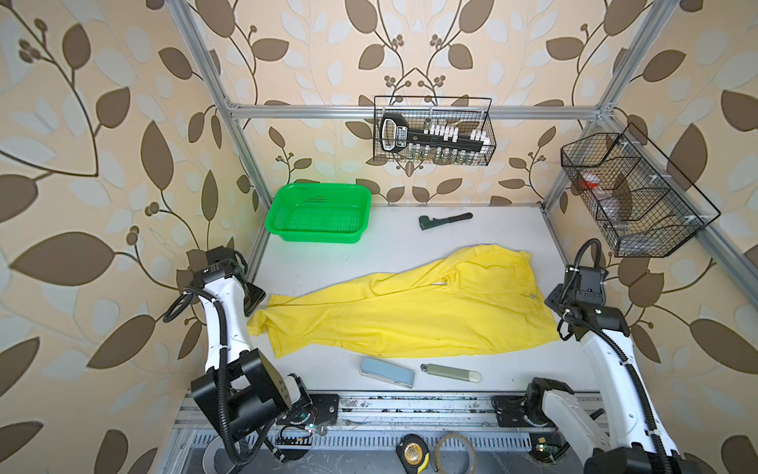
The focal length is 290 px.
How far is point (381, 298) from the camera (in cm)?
95.3
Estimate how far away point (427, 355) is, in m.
0.843
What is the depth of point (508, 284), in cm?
101.2
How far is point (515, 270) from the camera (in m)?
1.004
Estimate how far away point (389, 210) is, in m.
1.224
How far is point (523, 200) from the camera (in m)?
1.251
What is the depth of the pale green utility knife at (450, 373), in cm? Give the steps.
Endpoints: (420, 368), (481, 378)
True span: about 16.9 cm
Span in pixels = sqrt((481 - 420)^2 + (378 - 368)^2) = 62 px
Distance = focal length * true span / span in pixels = 290 * 16.9 / 62 = 79.0 cm
